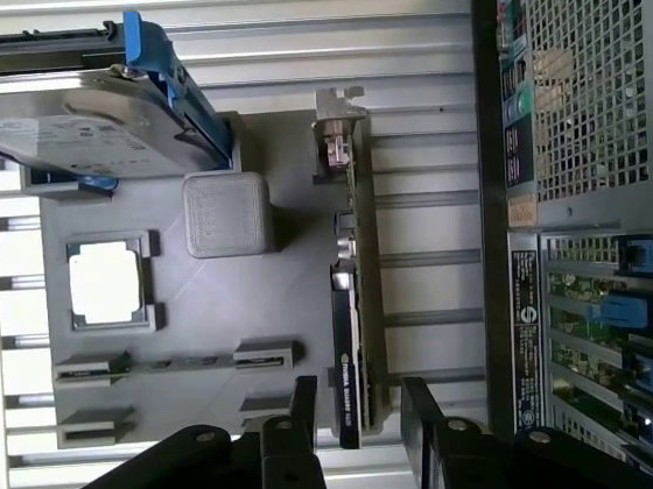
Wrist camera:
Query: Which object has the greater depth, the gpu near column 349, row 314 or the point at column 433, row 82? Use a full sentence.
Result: As for the gpu near column 349, row 314 and the point at column 433, row 82, the farther away is the point at column 433, row 82.
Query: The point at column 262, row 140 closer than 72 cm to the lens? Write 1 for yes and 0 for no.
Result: 1
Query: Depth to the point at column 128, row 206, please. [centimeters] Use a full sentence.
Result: The point at column 128, row 206 has a depth from the camera of 29.6 cm.
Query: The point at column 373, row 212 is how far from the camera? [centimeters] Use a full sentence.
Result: The depth of the point at column 373, row 212 is 29.7 cm.
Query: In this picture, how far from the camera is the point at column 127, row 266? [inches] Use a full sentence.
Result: The camera sees the point at column 127, row 266 at a depth of 11.1 in.
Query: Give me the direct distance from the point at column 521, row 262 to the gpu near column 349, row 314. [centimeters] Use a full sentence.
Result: The distance from the point at column 521, row 262 to the gpu near column 349, row 314 is 12.7 cm.
